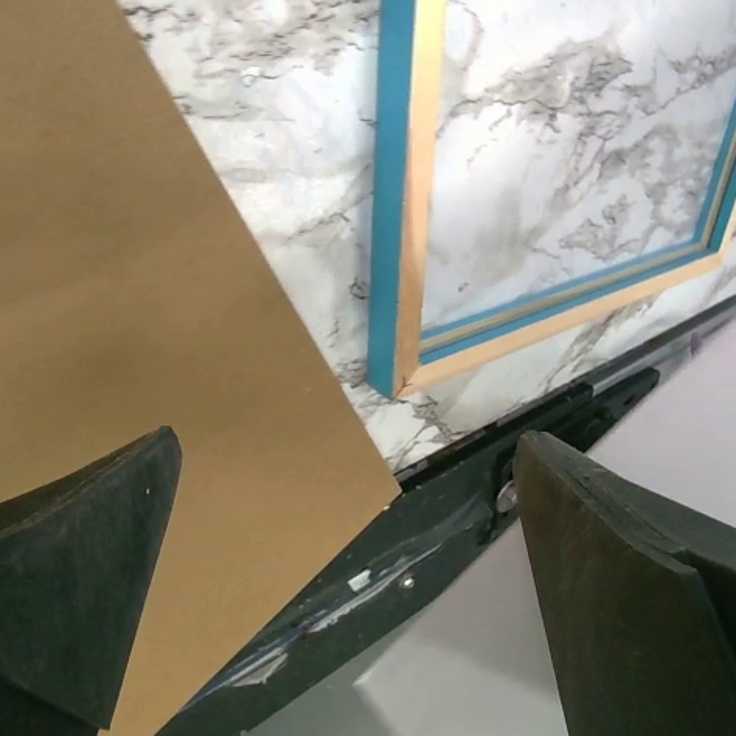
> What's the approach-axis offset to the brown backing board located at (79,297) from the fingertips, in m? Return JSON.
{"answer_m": 0.064}
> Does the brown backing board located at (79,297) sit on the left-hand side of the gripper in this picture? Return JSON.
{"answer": true}
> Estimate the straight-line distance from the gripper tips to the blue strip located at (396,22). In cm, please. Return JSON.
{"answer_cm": 16.3}
